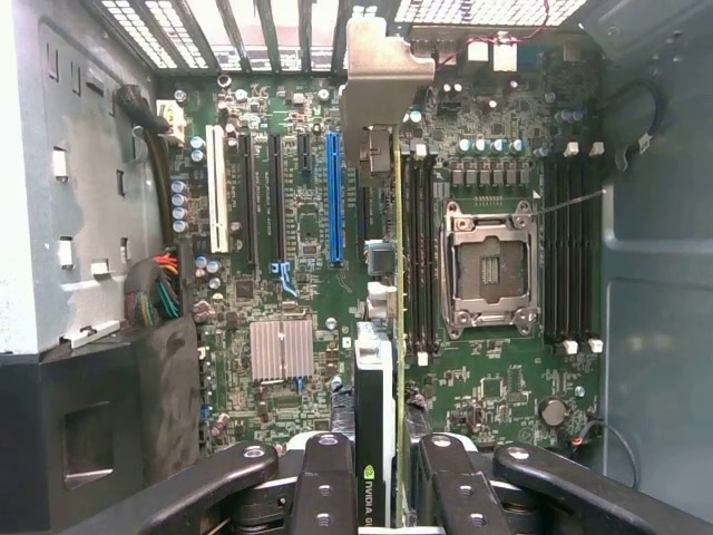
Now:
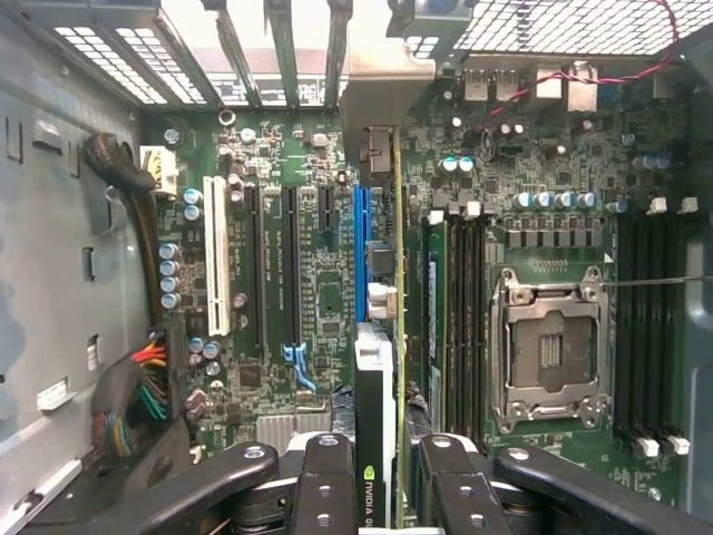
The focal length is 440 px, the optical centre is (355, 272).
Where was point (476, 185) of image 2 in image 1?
[425, 134]
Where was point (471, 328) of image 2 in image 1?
[424, 250]
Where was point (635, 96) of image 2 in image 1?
[553, 62]
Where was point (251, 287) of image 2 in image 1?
[244, 216]
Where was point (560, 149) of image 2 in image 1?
[492, 104]
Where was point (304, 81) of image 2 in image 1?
[286, 52]
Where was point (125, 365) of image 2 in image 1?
[148, 262]
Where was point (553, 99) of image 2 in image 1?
[482, 62]
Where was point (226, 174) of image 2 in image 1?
[224, 125]
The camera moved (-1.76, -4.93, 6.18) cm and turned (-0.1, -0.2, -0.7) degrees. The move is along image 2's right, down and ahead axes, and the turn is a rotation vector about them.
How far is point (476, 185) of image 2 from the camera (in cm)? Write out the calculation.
Match in image 1: (425, 134)
Lens distortion: small
With the camera's turn undone = (425, 134) rotated by (0.1, 0.2, 0.7) degrees = (428, 134)
Disparity in y = 134 - 185 = -51 px
Pixels from centre = 134 - 272 = -138 px
Depth = (focal length · move down - pixels from centre · move ahead) / disparity = (440 · (-4.93) - (-138) · 6.18) / (-51) = (-2169.2 - (-852.84)) / (-51) = -1316.36 / (-51) = 25.8 cm
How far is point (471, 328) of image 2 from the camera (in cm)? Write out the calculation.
Match in image 1: (424, 250)
Lens distortion: small
With the camera's turn undone = (424, 250) rotated by (0.1, 0.2, 0.7) degrees = (426, 250)
Disparity in y = 250 - 328 = -78 px
Pixels from centre = 250 - 272 = -22 px
Depth = (focal length · move down - pixels from centre · move ahead) / disparity = (440 · (-4.93) - (-22) · 6.18) / (-78) = (-2169.2 - (-135.96)) / (-78) = -2033.24 / (-78) = 26.1 cm
